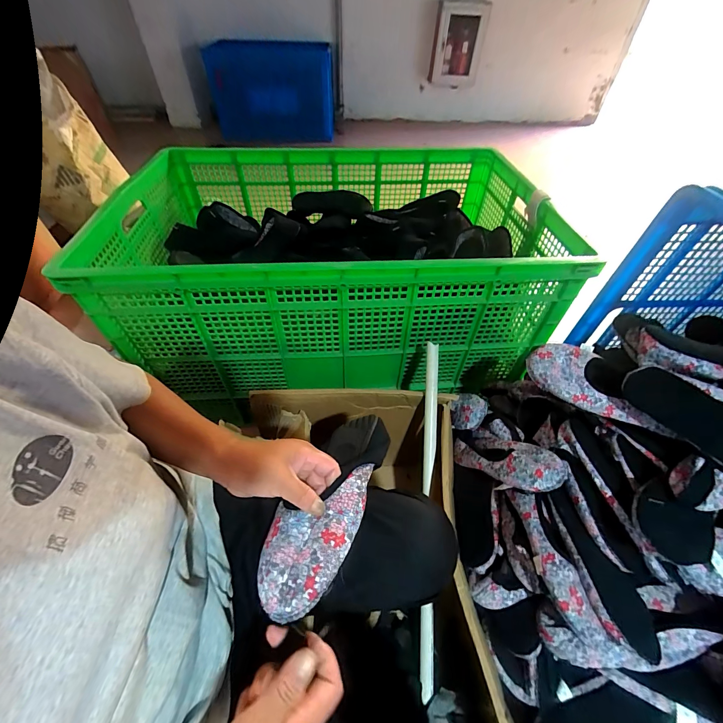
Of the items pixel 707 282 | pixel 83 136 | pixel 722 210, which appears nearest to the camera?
pixel 722 210

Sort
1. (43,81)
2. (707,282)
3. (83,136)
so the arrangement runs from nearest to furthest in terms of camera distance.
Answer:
1. (707,282)
2. (43,81)
3. (83,136)

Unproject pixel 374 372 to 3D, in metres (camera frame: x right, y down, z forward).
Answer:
(0.032, 0.027, 0.819)

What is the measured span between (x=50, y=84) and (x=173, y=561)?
1.597 meters

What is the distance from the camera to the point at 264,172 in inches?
40.24

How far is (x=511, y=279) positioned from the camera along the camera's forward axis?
0.643 meters

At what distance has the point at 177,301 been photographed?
628mm

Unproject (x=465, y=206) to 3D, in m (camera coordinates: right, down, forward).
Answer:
(0.360, -0.537, 1.144)

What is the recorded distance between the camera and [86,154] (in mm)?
1200

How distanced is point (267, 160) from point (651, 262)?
1.014 meters

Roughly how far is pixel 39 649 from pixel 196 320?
0.550 m

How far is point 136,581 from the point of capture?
264 mm

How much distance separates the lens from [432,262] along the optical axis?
1.991 feet

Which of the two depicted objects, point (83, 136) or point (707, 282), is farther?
point (83, 136)

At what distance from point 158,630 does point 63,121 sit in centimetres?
157.9

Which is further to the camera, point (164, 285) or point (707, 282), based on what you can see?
point (707, 282)

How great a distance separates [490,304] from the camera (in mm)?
693

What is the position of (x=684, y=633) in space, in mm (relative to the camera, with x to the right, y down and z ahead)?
(448, 376, 456)

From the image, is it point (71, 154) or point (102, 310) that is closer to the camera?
point (102, 310)

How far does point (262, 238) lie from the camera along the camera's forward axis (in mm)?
847

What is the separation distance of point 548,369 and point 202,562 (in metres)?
0.566

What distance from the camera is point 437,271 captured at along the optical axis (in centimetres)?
62.0

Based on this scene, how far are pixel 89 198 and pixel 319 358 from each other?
1.222 meters
